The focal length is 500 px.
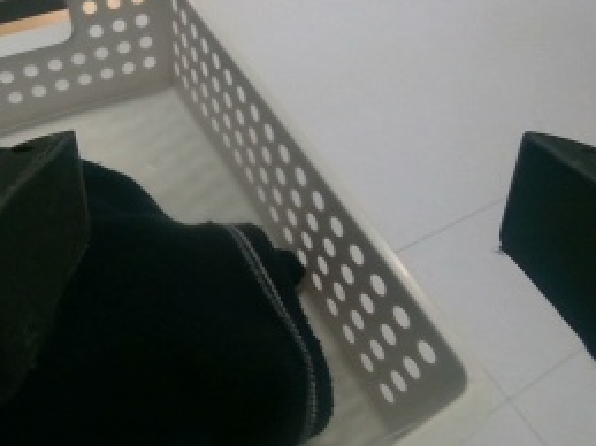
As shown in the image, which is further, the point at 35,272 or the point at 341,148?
the point at 341,148

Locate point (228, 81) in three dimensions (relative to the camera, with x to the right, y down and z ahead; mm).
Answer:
(-37, -75, 258)

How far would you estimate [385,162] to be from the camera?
332 millimetres

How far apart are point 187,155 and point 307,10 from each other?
0.650ft

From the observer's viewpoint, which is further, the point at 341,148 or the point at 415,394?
the point at 341,148

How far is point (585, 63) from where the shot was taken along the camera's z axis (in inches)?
16.74

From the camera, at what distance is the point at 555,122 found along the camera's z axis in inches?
14.85

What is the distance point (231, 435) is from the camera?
16.9 cm

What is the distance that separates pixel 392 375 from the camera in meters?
0.212

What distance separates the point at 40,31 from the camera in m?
0.369

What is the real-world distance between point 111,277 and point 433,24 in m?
0.380

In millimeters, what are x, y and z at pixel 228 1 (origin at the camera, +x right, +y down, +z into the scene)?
(-61, -194, 423)

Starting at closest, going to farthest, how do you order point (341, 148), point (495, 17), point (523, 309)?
point (523, 309), point (341, 148), point (495, 17)

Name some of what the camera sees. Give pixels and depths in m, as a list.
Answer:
- basket wall (318, 240): 0.229 m

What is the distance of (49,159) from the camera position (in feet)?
0.268

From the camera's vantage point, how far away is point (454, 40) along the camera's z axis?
0.424 meters

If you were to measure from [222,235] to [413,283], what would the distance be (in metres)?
0.072

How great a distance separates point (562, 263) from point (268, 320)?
11.6 cm
